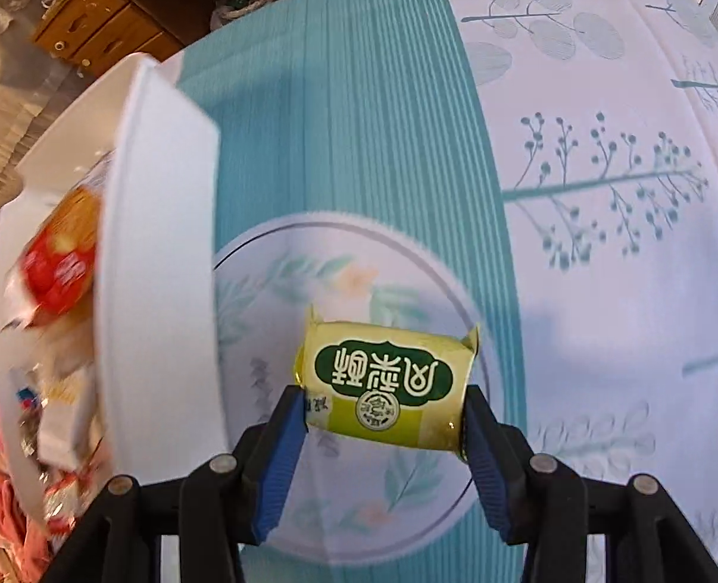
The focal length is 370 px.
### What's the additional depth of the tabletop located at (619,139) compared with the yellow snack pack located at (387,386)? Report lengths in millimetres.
22 mm.

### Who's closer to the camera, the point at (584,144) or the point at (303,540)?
The point at (584,144).

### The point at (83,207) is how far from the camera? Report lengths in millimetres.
147 mm.

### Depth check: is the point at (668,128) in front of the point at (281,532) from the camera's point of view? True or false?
True.

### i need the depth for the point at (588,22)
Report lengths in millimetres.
140 mm.

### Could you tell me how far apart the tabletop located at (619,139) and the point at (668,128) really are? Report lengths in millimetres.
36 mm.

